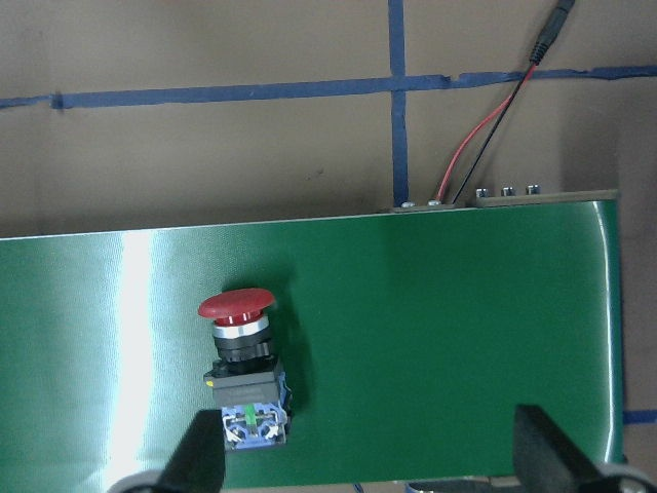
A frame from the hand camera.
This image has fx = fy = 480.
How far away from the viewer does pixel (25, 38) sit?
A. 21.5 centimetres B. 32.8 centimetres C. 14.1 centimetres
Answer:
B.
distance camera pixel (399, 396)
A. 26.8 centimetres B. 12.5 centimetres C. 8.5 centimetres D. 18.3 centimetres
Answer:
A.
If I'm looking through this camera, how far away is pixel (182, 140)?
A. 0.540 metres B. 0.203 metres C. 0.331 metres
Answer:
C.
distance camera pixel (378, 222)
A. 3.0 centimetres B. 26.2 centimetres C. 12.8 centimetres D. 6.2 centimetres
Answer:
B.
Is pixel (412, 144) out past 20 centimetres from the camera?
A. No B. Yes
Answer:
B.
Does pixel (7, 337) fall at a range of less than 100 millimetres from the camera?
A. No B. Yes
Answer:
A.
